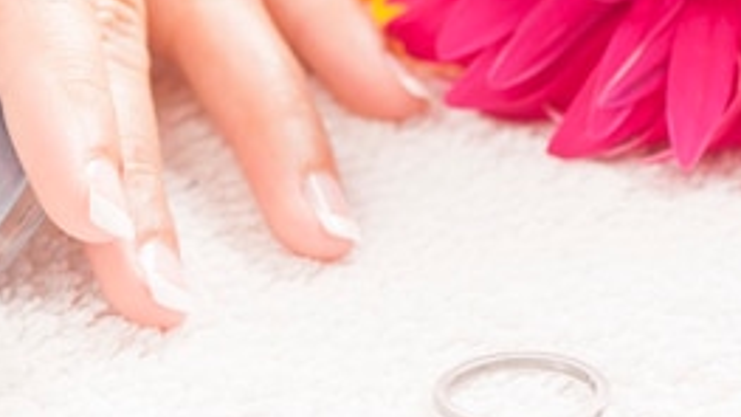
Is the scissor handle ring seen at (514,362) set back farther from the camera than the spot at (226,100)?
No
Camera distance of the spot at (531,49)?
Approximately 529 mm
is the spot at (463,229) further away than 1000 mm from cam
No
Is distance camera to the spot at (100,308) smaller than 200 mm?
No
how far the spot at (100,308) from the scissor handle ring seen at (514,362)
Approximately 67 mm
